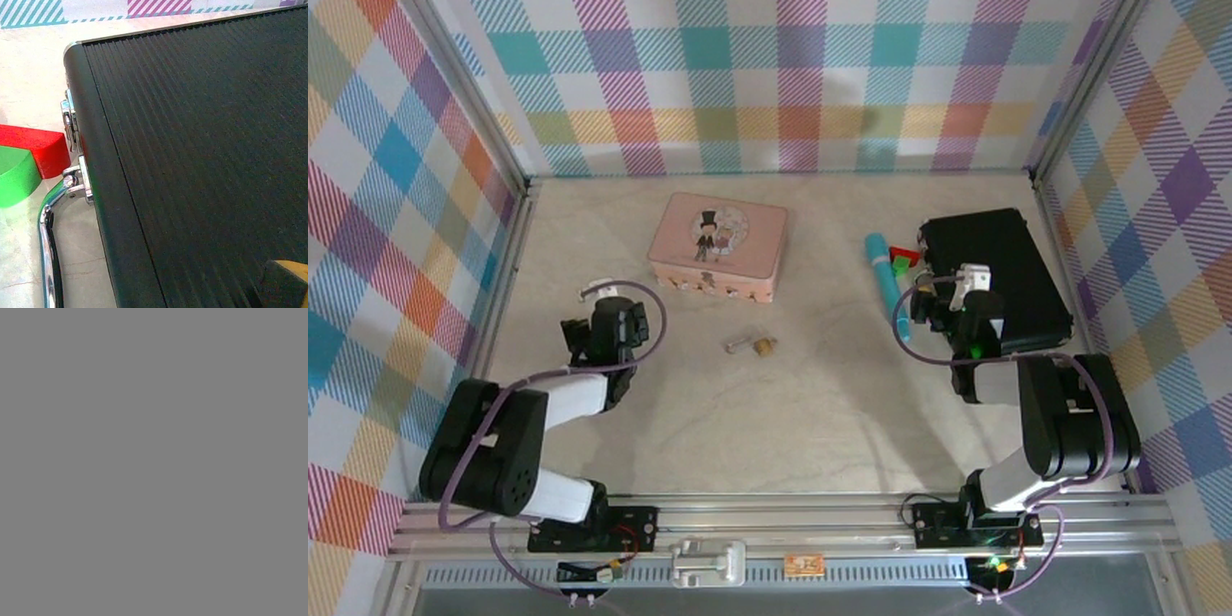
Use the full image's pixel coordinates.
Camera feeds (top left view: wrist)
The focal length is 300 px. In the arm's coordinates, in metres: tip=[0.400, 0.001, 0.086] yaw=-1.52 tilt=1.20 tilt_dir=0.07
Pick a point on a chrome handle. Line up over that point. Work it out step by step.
Chrome handle: at (47, 266)
Where the gripper would land: (116, 293)
Offset right in the picture ~ -0.040 m
Offset up in the picture ~ 0.034 m
Picture right, in the arm's axes = (cos(yaw), sin(yaw)) = (cos(-1.52), sin(-1.52)) = (0.051, -0.999)
Picture up, in the arm's axes = (-sin(yaw), cos(yaw)) = (0.999, 0.051)
Move = offset right * picture right + offset up * picture up = -0.040 * (0.051, -0.999) + 0.034 * (0.999, 0.051) = (0.032, 0.042) m
Target = tip + move = (0.400, 0.001) + (0.032, 0.042) = (0.432, 0.043) m
Length of the move = sqrt(0.032**2 + 0.042**2) = 0.053 m
Lined up already (within 0.02 m)? 0.053 >= 0.02, so no
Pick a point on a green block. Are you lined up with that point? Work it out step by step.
Green block: at (2, 178)
Where the gripper would land: (116, 293)
Offset right in the picture ~ -0.071 m
Offset up in the picture ~ 0.082 m
Picture right, in the arm's axes = (cos(yaw), sin(yaw)) = (cos(-1.52), sin(-1.52)) = (0.051, -0.999)
Picture up, in the arm's axes = (-sin(yaw), cos(yaw)) = (0.999, 0.051)
Move = offset right * picture right + offset up * picture up = -0.071 * (0.051, -0.999) + 0.082 * (0.999, 0.051) = (0.078, 0.075) m
Target = tip + move = (0.400, 0.001) + (0.078, 0.075) = (0.478, 0.076) m
Length of the move = sqrt(0.078**2 + 0.075**2) = 0.108 m
Lined up (within 0.02 m)? 0.108 >= 0.02, so no
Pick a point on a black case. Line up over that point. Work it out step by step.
Black case: at (212, 137)
Where the gripper would land: (116, 293)
Offset right in the picture ~ 0.048 m
Offset up in the picture ~ 0.071 m
Picture right, in the arm's axes = (cos(yaw), sin(yaw)) = (cos(-1.52), sin(-1.52)) = (0.051, -0.999)
Picture up, in the arm's axes = (-sin(yaw), cos(yaw)) = (0.999, 0.051)
Move = offset right * picture right + offset up * picture up = 0.048 * (0.051, -0.999) + 0.071 * (0.999, 0.051) = (0.073, -0.044) m
Target = tip + move = (0.400, 0.001) + (0.073, -0.044) = (0.473, -0.043) m
Length of the move = sqrt(0.073**2 + (-0.044)**2) = 0.085 m
Lined up already (within 0.02 m)? 0.085 >= 0.02, so no
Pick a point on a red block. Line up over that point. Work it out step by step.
Red block: at (27, 144)
Where the gripper would land: (116, 293)
Offset right in the picture ~ -0.059 m
Offset up in the picture ~ 0.106 m
Picture right, in the arm's axes = (cos(yaw), sin(yaw)) = (cos(-1.52), sin(-1.52)) = (0.051, -0.999)
Picture up, in the arm's axes = (-sin(yaw), cos(yaw)) = (0.999, 0.051)
Move = offset right * picture right + offset up * picture up = -0.059 * (0.051, -0.999) + 0.106 * (0.999, 0.051) = (0.103, 0.064) m
Target = tip + move = (0.400, 0.001) + (0.103, 0.064) = (0.503, 0.065) m
Length of the move = sqrt(0.103**2 + 0.064**2) = 0.121 m
Lined up already (within 0.02 m)? 0.121 >= 0.02, so no
